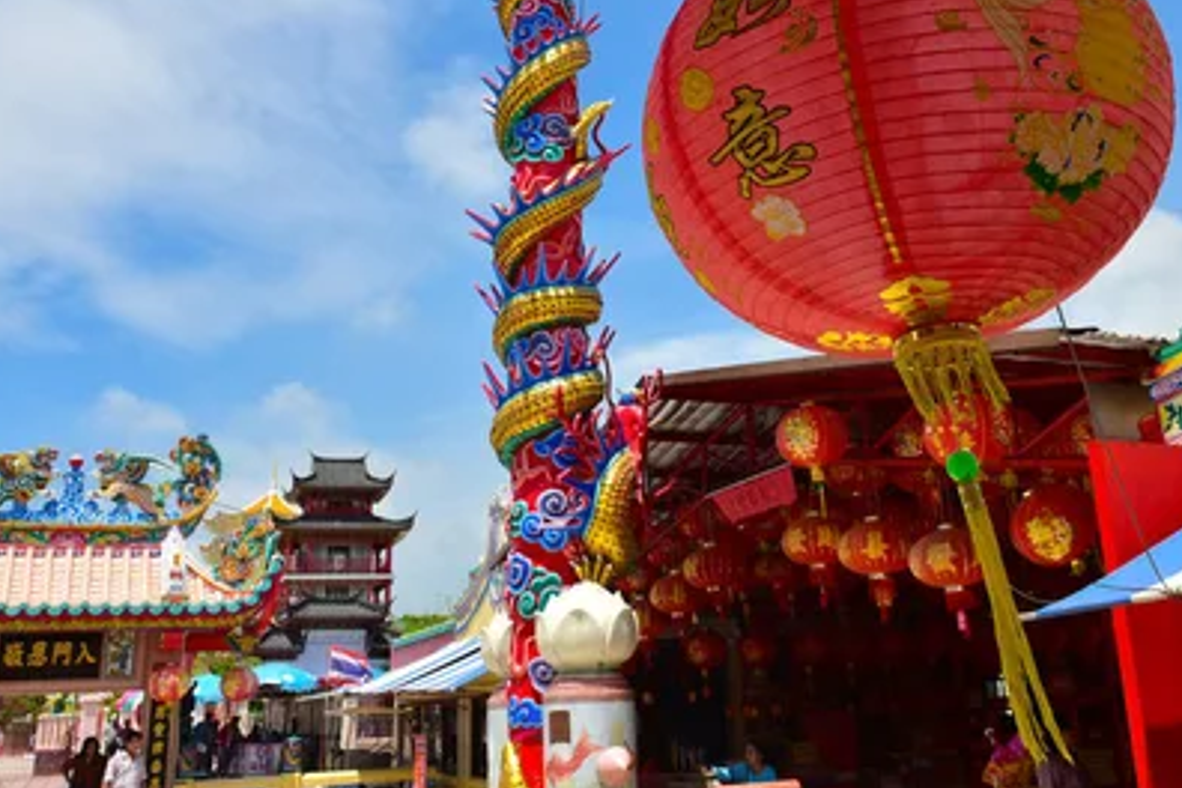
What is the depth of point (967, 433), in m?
2.869
